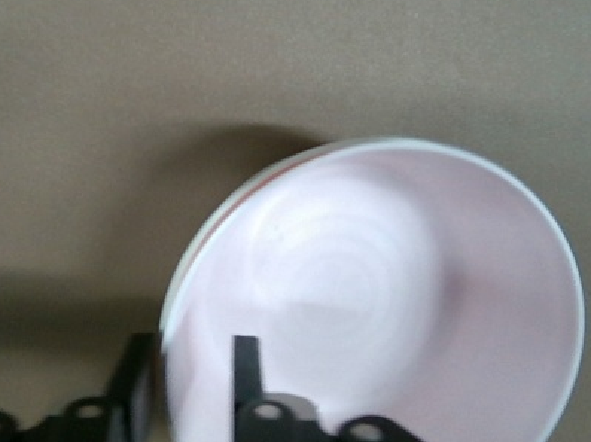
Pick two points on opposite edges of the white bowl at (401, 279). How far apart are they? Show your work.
Real size ≈ 12.0 cm
Edge pixels: (161, 327), (582, 307)
Apparent size = √((582 − 161)² + (327 − 307)²) = 421 px
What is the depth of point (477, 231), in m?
0.177
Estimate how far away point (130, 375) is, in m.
0.138
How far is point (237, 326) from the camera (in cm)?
18.7
